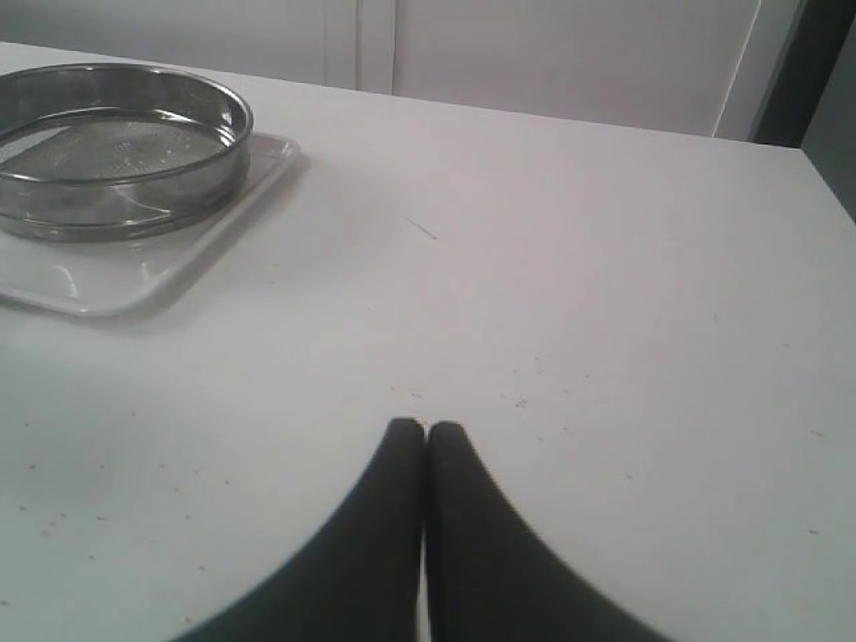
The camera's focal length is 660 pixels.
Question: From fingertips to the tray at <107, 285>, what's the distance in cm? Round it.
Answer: 35 cm

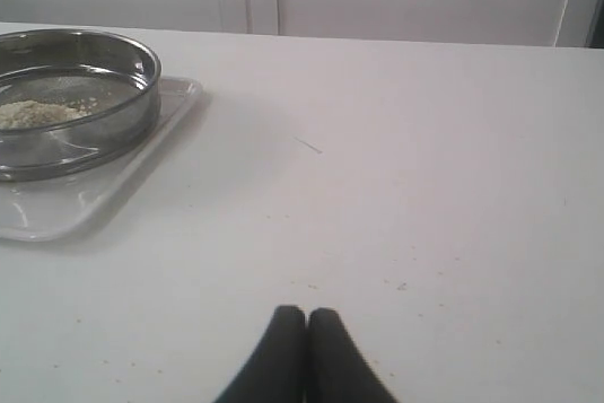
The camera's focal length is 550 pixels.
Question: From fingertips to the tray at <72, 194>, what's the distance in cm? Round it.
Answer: 36 cm

